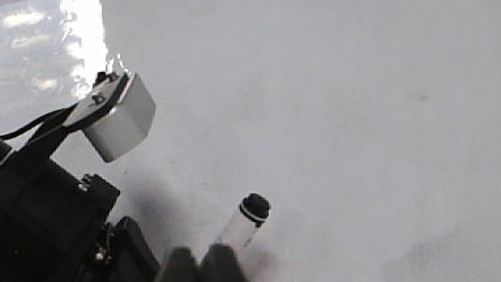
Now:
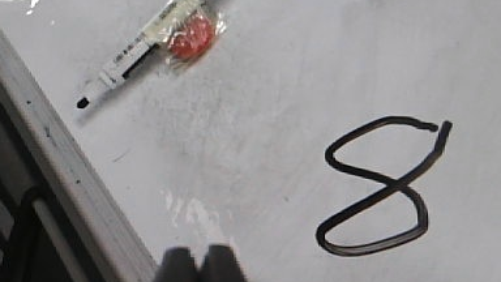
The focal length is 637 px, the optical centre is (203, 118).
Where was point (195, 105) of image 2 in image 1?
out of view
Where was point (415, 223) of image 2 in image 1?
out of view
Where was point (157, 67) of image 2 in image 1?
out of view
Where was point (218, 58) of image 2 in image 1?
out of view
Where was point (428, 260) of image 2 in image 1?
out of view
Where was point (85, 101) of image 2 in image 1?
out of view
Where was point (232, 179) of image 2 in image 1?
out of view
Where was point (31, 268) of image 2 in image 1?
out of view
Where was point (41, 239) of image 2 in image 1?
out of view
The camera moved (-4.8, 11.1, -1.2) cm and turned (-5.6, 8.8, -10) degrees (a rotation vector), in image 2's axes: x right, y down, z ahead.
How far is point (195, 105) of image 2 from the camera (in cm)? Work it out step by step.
Match in image 1: out of view, so can't triangulate
Depth by eye ≈ 35.6 cm
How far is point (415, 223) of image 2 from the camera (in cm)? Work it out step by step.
Match in image 1: out of view, so can't triangulate
Depth by eye ≈ 27.7 cm
